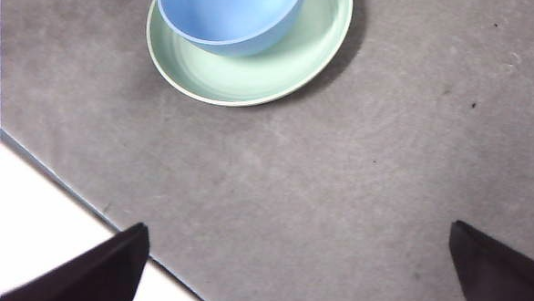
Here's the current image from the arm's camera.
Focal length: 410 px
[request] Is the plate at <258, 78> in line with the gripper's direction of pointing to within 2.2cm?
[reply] No
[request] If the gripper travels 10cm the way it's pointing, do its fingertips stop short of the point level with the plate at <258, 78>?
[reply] Yes
